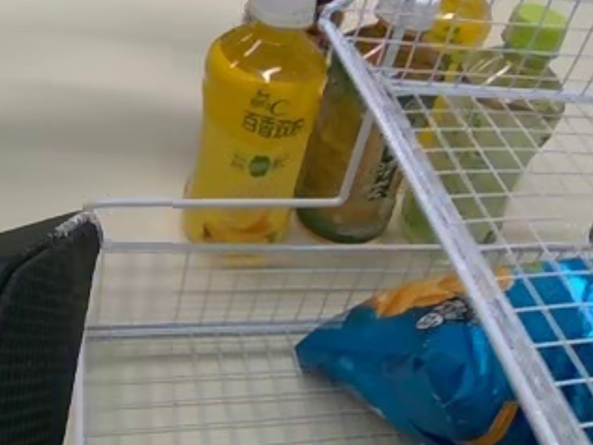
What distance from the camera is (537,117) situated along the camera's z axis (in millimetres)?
367

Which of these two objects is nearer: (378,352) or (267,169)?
(378,352)

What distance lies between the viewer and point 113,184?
0.420 metres

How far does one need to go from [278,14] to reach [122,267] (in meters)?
0.150

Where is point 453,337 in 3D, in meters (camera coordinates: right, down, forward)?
(0.050, 0.036, 0.238)

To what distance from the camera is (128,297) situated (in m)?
0.361

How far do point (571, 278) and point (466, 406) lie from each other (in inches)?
2.76

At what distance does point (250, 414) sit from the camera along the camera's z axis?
32.7 cm

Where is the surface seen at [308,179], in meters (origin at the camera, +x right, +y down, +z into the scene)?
(0.007, -0.024, 0.402)

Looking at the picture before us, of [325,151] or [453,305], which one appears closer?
[453,305]

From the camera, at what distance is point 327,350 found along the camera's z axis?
0.323m

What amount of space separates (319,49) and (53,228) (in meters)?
0.266

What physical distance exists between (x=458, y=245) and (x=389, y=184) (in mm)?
219

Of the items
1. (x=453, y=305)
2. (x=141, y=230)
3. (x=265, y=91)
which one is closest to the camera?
(x=453, y=305)

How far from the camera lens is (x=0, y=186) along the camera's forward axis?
40.2cm

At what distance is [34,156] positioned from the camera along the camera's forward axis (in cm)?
42.4

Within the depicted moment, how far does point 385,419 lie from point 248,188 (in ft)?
0.407

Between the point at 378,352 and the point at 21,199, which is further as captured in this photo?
the point at 21,199

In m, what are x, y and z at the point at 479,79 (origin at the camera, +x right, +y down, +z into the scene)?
(0.093, -0.073, 0.371)

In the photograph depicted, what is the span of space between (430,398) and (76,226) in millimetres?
181

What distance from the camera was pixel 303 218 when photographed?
41.3cm

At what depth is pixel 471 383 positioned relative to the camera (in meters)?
0.238

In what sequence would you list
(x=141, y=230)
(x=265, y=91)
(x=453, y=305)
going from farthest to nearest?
1. (x=141, y=230)
2. (x=265, y=91)
3. (x=453, y=305)
